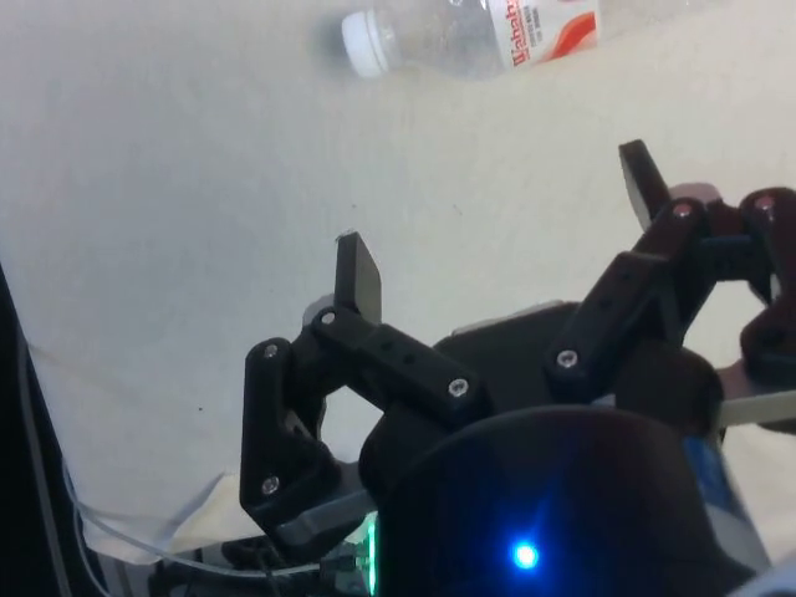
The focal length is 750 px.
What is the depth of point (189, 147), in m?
0.46
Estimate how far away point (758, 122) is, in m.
0.46
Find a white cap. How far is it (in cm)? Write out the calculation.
Pixel: (361, 30)
Edges: (346, 50), (380, 41)
Span in pixels = sqrt((380 - 346)^2 + (50 - 41)^2) = 35 px
Physical span: about 1.8 cm
Depth = focal length * physical span / span in pixels = 750 * 1.8 / 35 = 38.6 cm
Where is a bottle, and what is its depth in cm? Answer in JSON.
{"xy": [465, 37], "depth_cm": 36.2}
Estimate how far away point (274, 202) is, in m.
0.49
